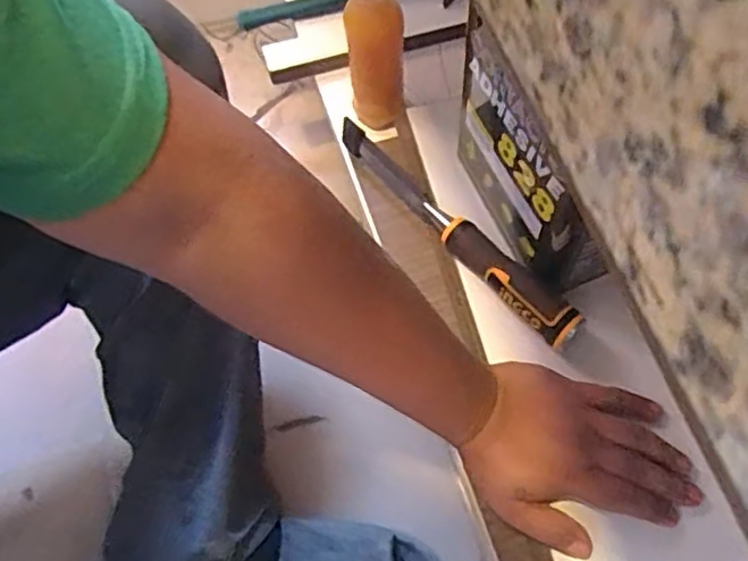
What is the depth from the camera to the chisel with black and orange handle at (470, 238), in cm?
57.1
